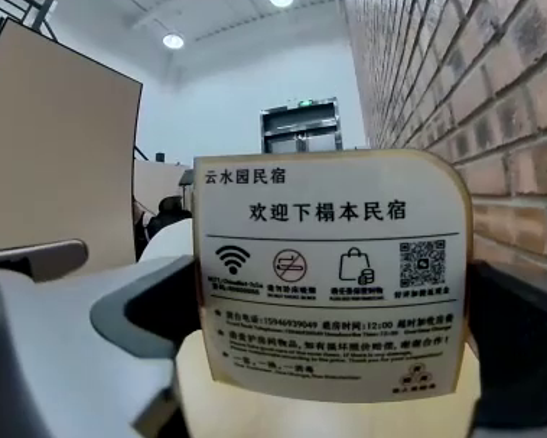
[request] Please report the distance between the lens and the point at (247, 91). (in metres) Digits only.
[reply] 5.03
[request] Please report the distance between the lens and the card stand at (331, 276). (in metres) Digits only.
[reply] 0.09
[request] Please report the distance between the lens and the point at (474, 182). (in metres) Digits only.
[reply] 0.24
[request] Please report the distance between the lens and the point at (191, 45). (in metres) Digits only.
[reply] 5.48
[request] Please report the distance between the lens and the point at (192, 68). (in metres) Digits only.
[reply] 5.57
